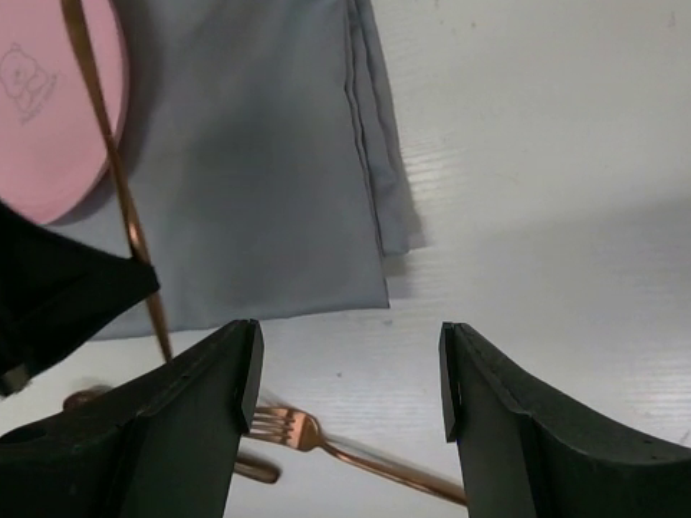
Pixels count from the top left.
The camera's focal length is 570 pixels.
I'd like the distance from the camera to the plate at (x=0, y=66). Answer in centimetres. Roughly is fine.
38 centimetres
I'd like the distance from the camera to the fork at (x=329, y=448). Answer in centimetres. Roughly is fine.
35 centimetres
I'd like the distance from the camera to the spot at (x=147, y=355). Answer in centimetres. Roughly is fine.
39 centimetres
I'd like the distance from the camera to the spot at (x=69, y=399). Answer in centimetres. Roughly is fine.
40 centimetres
